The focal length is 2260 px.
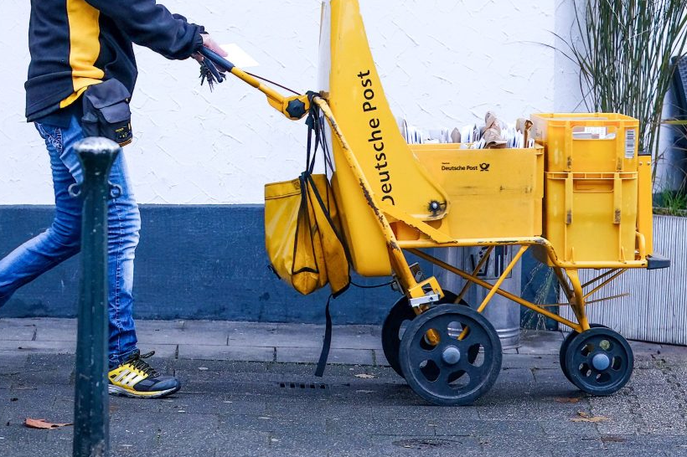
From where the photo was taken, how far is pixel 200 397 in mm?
9123

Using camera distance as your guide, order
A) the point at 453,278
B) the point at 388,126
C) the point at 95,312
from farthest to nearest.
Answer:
the point at 453,278, the point at 388,126, the point at 95,312

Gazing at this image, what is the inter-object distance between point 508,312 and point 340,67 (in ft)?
9.23

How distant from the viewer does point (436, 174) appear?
28.2ft

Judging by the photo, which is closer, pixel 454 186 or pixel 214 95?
pixel 454 186

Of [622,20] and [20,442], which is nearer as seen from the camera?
[20,442]

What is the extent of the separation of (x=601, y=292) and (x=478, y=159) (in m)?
2.93

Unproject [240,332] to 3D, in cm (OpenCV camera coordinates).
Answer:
(-52, 52, 1124)

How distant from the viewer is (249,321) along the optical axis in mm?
11557

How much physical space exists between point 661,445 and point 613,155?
1.21 meters

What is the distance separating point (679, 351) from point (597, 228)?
232 centimetres

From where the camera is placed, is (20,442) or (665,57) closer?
(20,442)

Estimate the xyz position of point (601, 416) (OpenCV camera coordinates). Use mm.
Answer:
(1009, 736, 8859)

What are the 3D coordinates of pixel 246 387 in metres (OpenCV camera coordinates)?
(-0.41, 0.67, 9.51)

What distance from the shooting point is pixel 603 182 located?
8.79 m

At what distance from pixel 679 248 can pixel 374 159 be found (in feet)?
9.97

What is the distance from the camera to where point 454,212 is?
341 inches

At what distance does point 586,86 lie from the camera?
37.6ft

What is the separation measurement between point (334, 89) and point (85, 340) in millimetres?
1851

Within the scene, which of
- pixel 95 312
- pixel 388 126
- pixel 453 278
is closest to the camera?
pixel 95 312

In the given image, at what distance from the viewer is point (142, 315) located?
450 inches

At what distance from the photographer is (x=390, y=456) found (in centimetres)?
785

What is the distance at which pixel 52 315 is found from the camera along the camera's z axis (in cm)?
1141
